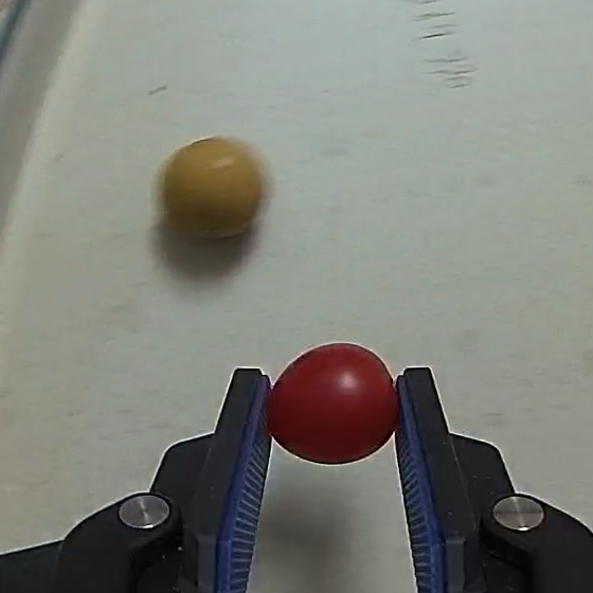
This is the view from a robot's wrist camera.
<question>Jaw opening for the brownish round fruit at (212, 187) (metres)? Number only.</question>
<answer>0.026</answer>
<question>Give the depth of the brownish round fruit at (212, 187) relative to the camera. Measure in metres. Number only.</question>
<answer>0.154</answer>
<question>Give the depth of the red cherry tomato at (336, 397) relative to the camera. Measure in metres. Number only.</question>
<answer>0.110</answer>
